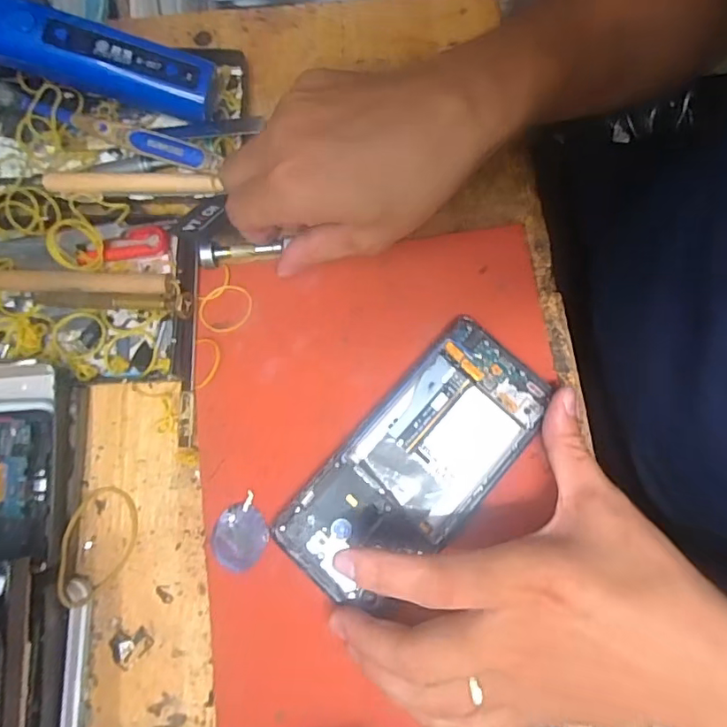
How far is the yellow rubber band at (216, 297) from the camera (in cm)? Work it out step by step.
Edge pixels: (198, 308), (252, 308)
Actual size parallel to the image plane ≈ 3.1 cm
Apparent size = 252 − 198 = 54 px
Focal length ≈ 520 px
Depth = focal length × actual size / apparent size = 520 × 3.1 / 54 = 29.9 cm
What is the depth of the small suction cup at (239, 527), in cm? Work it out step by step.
Edge pixels: (213, 557), (264, 518)
Actual size parallel to the image plane ≈ 3.4 cm
Apparent size = √((264 − 213)² + (557 − 518)²) = 64 px
Depth = focal length × actual size / apparent size = 520 × 3.4 / 64 = 27.6 cm
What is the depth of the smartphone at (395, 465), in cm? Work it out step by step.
Edge pixels: (517, 357), (314, 583)
Actual size parallel to the image plane ≈ 16.3 cm
Apparent size = √((517 − 314)² + (583 − 357)²) = 304 px
Depth = focal length × actual size / apparent size = 520 × 16.3 / 304 = 27.9 cm
